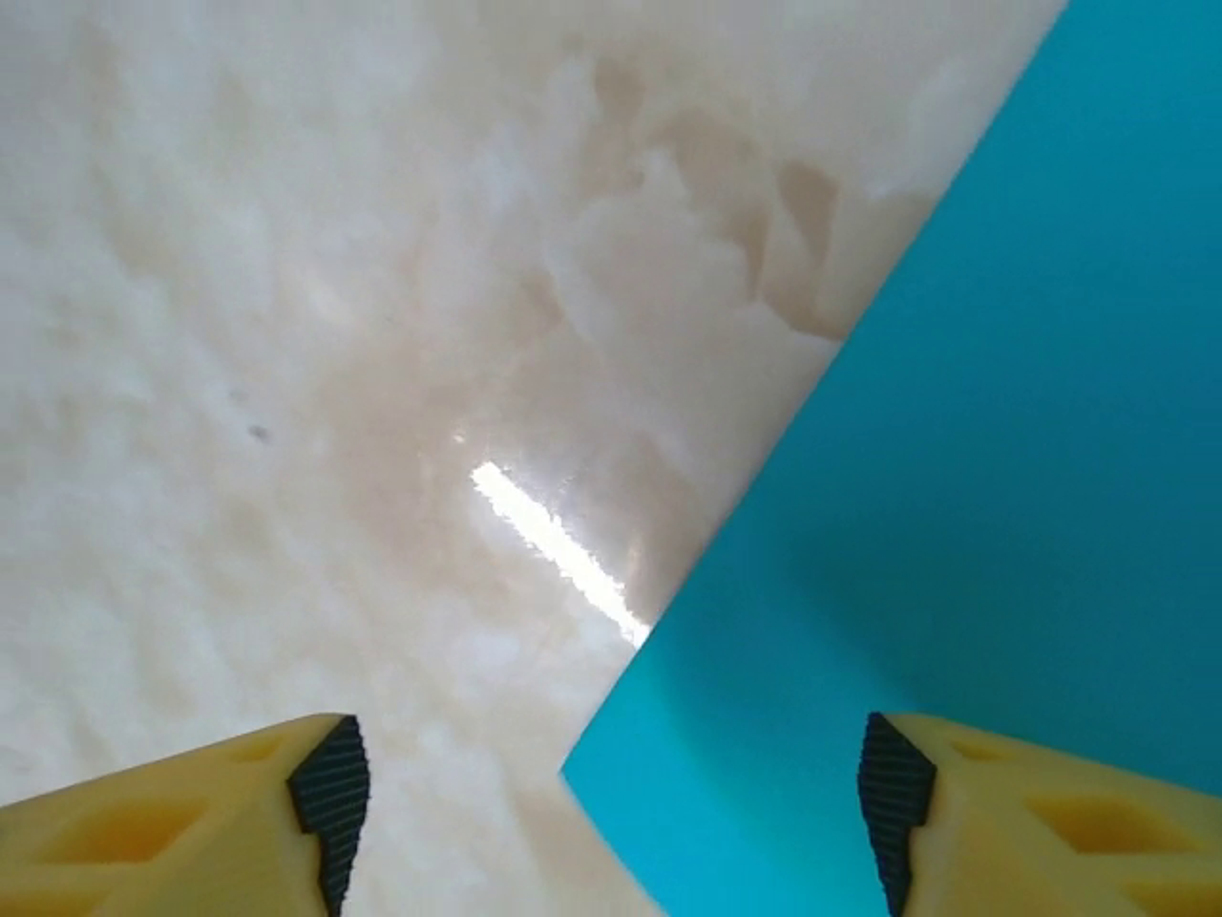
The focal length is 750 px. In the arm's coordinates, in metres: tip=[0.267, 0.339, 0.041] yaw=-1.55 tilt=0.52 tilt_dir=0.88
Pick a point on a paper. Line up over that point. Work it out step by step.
Paper: pixel (991, 480)
Going straight down, the gripper lands at: (701, 650)
Offset right in the image ≈ 0.043 m
Offset up in the image ≈ 0.031 m
Image right, in the arm's axes = (cos(yaw), sin(yaw)) = (cos(-1.55), sin(-1.55)) = (0.021, -1.000)
Image up, in the arm's axes = (-sin(yaw), cos(yaw)) = (1.000, 0.021)
Move = offset right × image right + offset up × image up = 0.043 × (0.021, -1.000) + 0.031 × (1.000, 0.021) = (0.032, -0.042) m
New position = tip + move = (0.267, 0.339) + (0.032, -0.042) = (0.299, 0.297) m
Distance to move = √(0.032² + (-0.042)²) = 0.053 m
Already lined up (within 0.02 m)? 0.053 ≥ 0.02, so no
